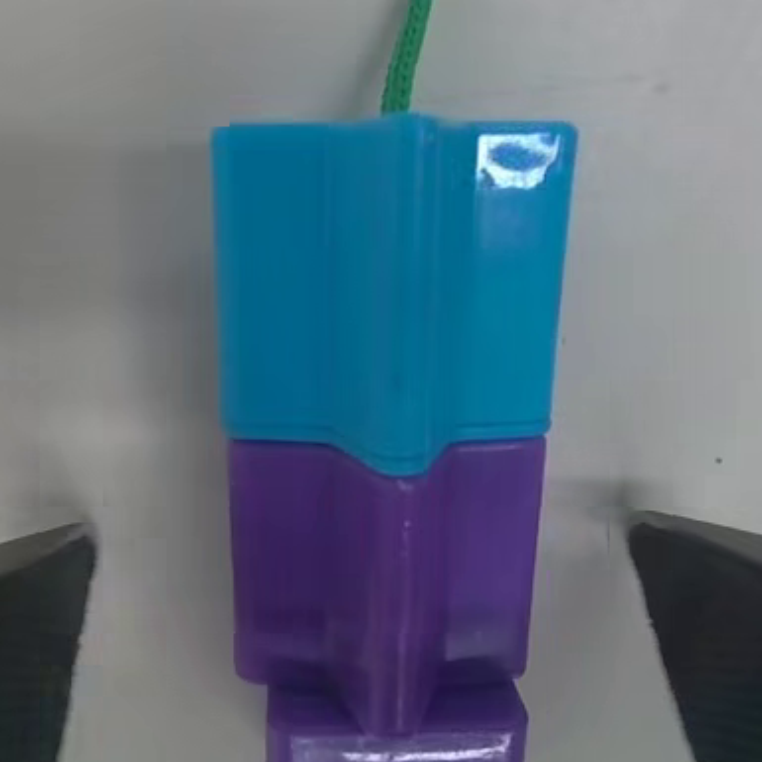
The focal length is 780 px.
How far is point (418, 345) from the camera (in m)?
0.070
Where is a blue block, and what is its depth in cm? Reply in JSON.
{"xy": [392, 246], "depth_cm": 6.7}
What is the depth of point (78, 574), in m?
0.090
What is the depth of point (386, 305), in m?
0.069
